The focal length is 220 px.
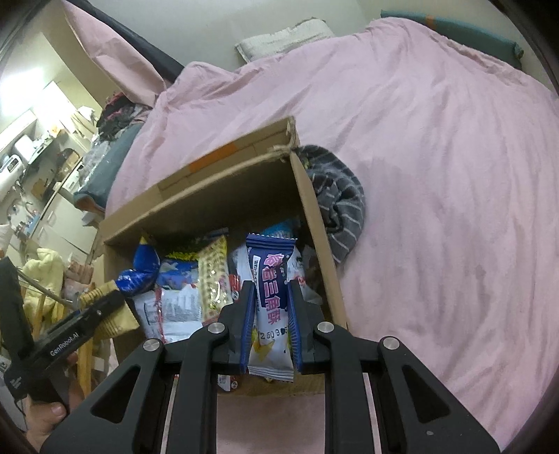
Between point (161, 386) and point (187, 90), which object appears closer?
point (161, 386)

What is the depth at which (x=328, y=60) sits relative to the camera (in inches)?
22.73

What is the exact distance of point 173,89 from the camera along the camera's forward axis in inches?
26.80

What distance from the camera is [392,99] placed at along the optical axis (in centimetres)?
33.4

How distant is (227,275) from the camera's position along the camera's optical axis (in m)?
0.170

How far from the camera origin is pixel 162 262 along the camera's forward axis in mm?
245

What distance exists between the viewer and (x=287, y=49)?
3.030 feet

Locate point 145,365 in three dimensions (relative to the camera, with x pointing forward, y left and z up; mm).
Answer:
(51, 40, -43)

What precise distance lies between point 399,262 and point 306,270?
0.384 ft

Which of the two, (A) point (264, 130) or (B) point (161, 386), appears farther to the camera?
(A) point (264, 130)

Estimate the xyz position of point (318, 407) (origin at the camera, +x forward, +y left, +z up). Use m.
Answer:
(0.164, -0.049, -0.181)

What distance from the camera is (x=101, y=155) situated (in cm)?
63.7

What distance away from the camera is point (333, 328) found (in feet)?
0.244

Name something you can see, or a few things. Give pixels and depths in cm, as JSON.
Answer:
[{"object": "purple-and-white packet", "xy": [270, 300], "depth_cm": 11.0}, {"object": "grey striped cloth", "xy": [337, 206], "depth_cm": 24.0}]

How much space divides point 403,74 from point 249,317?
0.652 meters

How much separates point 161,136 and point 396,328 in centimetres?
76.4

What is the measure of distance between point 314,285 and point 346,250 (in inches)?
3.18

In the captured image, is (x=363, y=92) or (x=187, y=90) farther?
(x=187, y=90)
